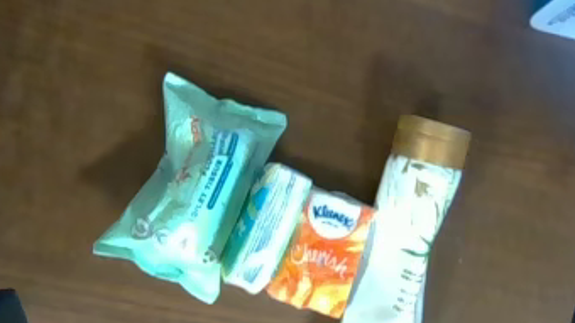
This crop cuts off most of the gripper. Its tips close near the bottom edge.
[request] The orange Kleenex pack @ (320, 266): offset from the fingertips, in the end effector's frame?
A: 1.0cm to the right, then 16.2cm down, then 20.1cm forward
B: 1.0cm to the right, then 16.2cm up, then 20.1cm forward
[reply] A
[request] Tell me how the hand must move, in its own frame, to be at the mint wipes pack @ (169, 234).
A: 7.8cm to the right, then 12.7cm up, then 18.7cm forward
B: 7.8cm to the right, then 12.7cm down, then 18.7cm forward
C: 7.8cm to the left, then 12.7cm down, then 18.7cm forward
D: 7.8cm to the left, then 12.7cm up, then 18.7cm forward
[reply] C
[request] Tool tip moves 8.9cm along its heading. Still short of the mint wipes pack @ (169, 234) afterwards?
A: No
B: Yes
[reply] B
